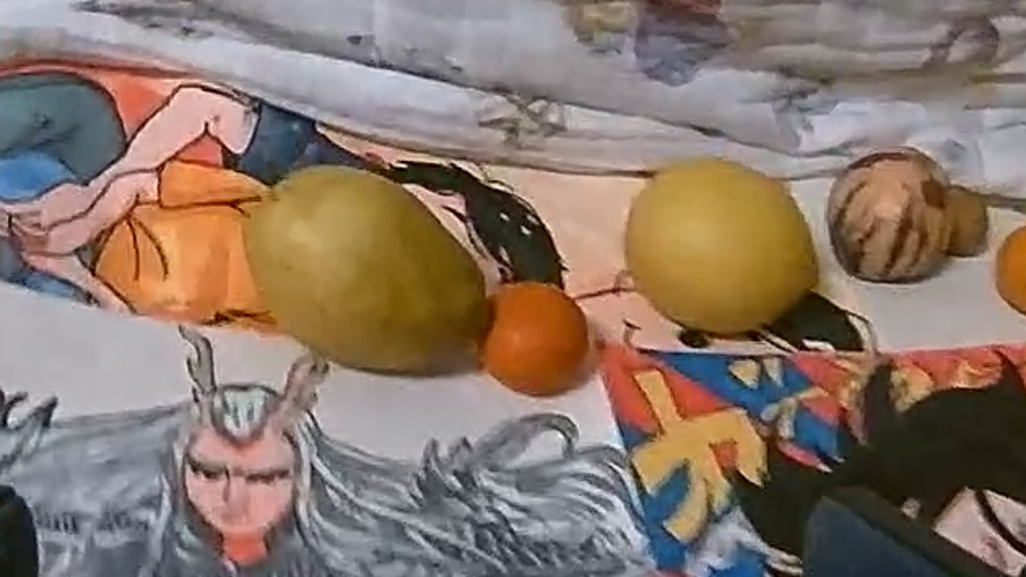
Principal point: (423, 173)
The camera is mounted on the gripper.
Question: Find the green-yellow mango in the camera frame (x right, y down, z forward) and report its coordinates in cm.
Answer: (-1.6, 1.8, 33.0)

